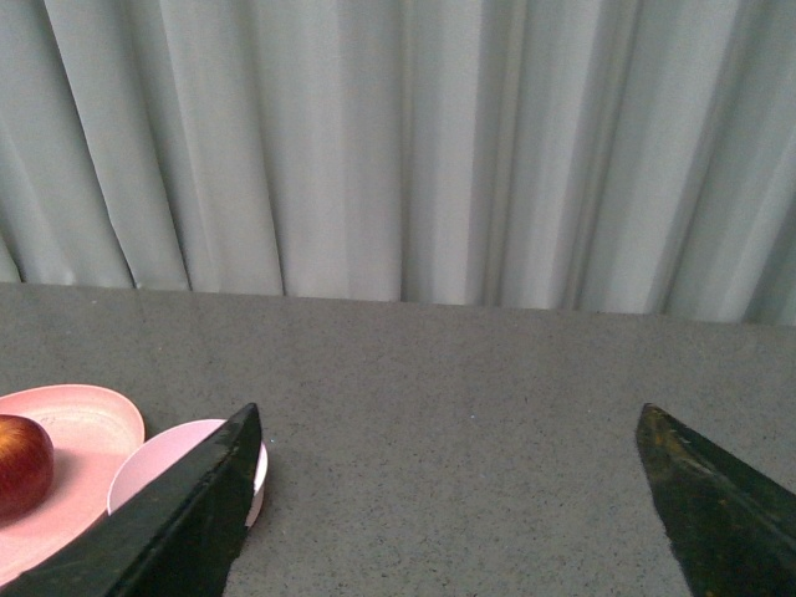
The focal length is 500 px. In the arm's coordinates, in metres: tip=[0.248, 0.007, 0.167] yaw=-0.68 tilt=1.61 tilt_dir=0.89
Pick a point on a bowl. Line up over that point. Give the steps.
Bowl: at (178, 440)
Where the gripper would land: below the picture
Error right in the picture ≈ -0.210 m
Error up in the picture ≈ 0.255 m
Picture right, in the arm's axes = (cos(yaw), sin(yaw)) = (cos(-0.68), sin(-0.68)) = (0.778, -0.629)
Picture up, in the arm's axes = (-sin(yaw), cos(yaw)) = (0.629, 0.778)
Move = error right · picture right + error up · picture up = -0.210 · (0.778, -0.629) + 0.255 · (0.629, 0.778) = (-0.003, 0.330) m
New position = tip + move = (0.248, 0.007) + (-0.003, 0.330) = (0.245, 0.337) m
Length of the move = √((-0.003)² + 0.330²) = 0.330 m
Lined up to begin with (within 0.02 m)? 0.330 ≥ 0.02, so no
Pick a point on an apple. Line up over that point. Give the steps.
Apple: at (26, 444)
Where the gripper would land: below the picture
Error right in the picture ≈ -0.316 m
Error up in the picture ≈ 0.222 m
Picture right, in the arm's axes = (cos(yaw), sin(yaw)) = (cos(-0.68), sin(-0.68)) = (0.778, -0.629)
Picture up, in the arm's axes = (-sin(yaw), cos(yaw)) = (0.629, 0.778)
Move = error right · picture right + error up · picture up = -0.316 · (0.778, -0.629) + 0.222 · (0.629, 0.778) = (-0.106, 0.371) m
New position = tip + move = (0.248, 0.007) + (-0.106, 0.371) = (0.142, 0.378) m
Length of the move = √((-0.106)² + 0.371²) = 0.386 m
Lined up to begin with (within 0.02 m)? 0.386 ≥ 0.02, so no
